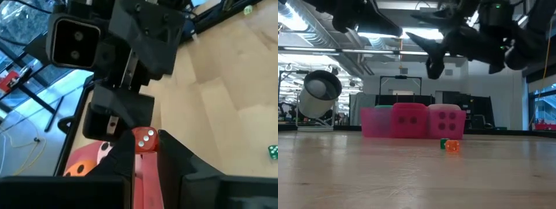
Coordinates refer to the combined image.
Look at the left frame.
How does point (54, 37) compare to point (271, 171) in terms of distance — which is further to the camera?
point (271, 171)

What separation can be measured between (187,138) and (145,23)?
247 millimetres

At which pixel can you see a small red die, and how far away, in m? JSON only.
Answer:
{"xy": [145, 139], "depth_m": 0.102}

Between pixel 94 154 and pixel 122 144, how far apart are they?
0.291 meters

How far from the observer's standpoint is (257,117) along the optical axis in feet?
1.012

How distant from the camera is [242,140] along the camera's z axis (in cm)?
29.5

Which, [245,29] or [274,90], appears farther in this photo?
[245,29]

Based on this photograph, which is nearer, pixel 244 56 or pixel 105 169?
pixel 105 169

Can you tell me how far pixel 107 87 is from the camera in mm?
173

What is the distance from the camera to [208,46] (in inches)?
19.39

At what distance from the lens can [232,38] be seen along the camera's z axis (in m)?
0.465

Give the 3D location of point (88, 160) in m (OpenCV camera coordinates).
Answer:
(-0.092, 0.102, 0.330)

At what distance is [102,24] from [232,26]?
0.436 m

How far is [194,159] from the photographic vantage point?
0.072 meters

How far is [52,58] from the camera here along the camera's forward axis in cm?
16.7

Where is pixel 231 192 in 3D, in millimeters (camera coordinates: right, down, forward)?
(19, 18, 39)

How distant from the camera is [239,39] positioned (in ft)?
1.472

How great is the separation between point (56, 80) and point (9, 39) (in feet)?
3.327
